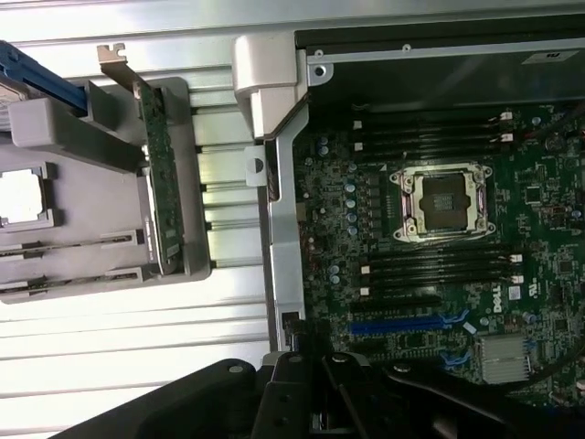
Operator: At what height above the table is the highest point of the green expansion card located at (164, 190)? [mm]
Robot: 83
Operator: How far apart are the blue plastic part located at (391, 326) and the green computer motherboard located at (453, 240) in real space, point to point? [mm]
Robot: 104
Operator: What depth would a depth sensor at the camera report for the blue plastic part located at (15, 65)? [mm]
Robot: 239
